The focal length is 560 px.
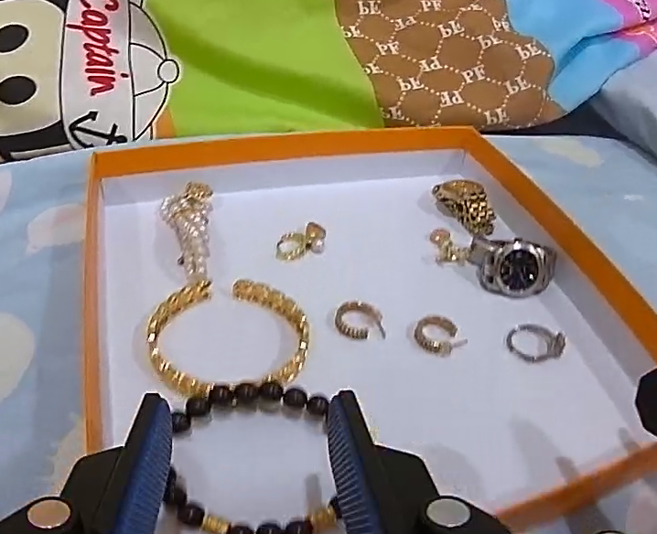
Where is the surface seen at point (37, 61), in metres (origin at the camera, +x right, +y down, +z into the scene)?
(-0.182, -0.132, 0.306)

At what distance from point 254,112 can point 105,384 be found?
0.245 meters

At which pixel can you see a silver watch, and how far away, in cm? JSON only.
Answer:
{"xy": [518, 266], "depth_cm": 24.3}

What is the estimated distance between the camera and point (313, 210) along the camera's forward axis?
0.911ft

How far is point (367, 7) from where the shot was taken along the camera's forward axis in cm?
40.0

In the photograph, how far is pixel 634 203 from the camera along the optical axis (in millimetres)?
325

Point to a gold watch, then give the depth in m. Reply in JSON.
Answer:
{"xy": [465, 204], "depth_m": 0.280}

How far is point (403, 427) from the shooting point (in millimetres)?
188

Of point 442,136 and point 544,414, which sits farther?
point 442,136

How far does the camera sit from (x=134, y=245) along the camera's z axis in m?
0.242

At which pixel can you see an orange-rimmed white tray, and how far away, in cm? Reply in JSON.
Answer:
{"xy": [598, 267], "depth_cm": 22.9}

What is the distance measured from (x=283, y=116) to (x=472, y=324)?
21.5 cm

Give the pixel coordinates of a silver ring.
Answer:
(533, 341)

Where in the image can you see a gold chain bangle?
(225,335)

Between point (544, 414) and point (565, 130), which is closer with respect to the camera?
point (544, 414)

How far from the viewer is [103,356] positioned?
0.623ft

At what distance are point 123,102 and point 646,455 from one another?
1.109 feet

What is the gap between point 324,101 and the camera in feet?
1.248

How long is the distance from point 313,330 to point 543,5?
377 mm

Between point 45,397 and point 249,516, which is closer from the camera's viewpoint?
point 249,516

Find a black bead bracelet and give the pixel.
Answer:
[248, 467]

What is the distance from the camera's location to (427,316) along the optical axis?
22.7 cm

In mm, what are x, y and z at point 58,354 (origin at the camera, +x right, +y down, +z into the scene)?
(-100, 33, 192)
